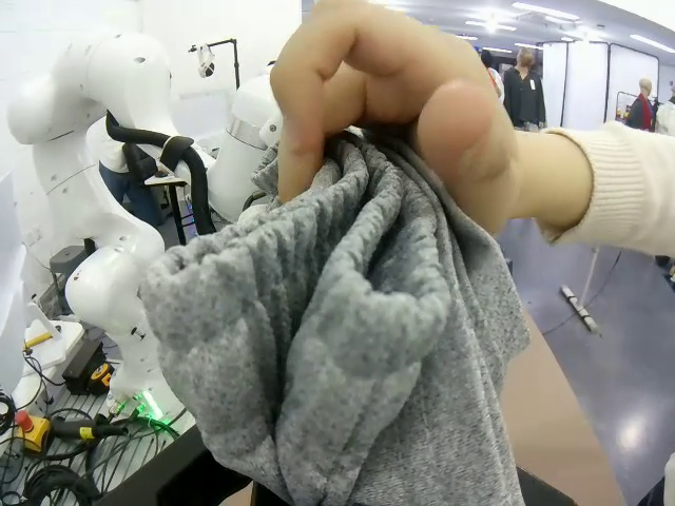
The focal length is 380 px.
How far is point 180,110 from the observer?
7.489 ft

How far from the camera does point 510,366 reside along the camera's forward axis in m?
0.649

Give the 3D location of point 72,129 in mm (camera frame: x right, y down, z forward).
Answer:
(-435, -222, 494)

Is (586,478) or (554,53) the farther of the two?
(554,53)

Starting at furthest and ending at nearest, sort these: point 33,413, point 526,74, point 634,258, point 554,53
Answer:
point 554,53 → point 526,74 → point 634,258 → point 33,413

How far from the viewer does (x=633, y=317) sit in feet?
6.511

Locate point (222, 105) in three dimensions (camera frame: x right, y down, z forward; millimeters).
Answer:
(-760, -1041, 2299)

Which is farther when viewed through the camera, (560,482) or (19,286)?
(19,286)

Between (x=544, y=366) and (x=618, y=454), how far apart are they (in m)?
1.197

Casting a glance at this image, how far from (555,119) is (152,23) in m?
5.642

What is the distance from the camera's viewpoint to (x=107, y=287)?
0.558 metres

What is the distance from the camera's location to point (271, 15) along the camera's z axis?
3.221 m

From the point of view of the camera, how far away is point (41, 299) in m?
2.277

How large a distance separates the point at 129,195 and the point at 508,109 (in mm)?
3881

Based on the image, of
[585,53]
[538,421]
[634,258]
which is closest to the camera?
[538,421]

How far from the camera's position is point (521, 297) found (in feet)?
7.594

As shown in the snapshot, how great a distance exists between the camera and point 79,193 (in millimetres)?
551

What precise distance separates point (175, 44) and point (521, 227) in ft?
12.322

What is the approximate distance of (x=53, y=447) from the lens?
2.023 feet

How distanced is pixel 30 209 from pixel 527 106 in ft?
15.926

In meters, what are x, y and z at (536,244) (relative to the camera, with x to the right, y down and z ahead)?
(1.708, -0.173, 2.997)

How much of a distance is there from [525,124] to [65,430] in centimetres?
458.3

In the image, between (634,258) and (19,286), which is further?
(634,258)
